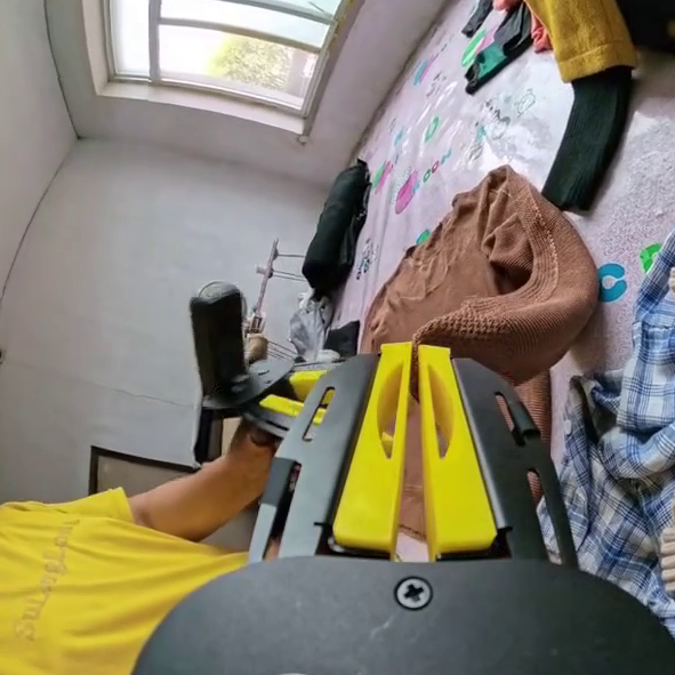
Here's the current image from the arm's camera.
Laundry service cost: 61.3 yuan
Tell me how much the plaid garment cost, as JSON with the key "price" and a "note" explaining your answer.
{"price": null, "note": "The photo doesn't show what the plaid garment cost."}
Which object, the brown long sleeve at <496, 265> or the spot at <274, 91>, has more distance to the camera?
The spot at <274, 91> sits farther back.
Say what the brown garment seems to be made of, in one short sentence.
It seems to be made of a knitted fabric.
Less than 0.4 ft between the lens and the spot at <664, 477>?
no
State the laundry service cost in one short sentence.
The laundry service cost is 61.3 yuan.
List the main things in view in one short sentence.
There are several garments on a patterned bed cover, a window, a black-and-yellow gripper, and a person in a yellow shirt.
